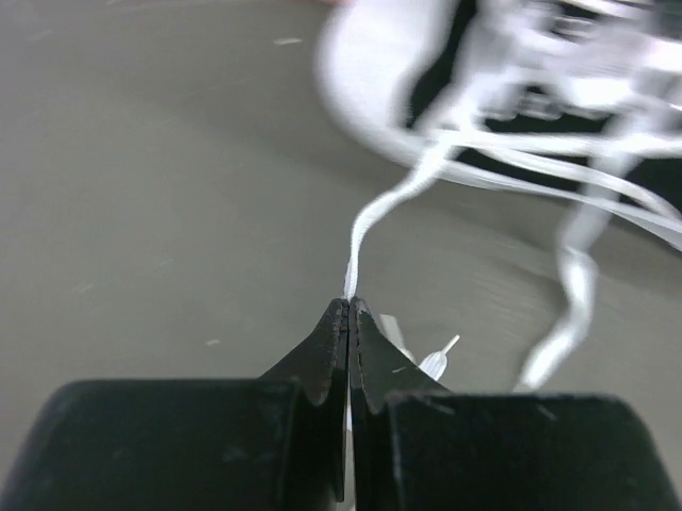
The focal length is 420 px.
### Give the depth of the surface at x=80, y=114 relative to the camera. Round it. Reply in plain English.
Close to 24 cm.

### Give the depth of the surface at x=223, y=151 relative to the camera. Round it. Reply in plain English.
Close to 23 cm.

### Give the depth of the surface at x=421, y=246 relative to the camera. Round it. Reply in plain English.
Close to 21 cm.

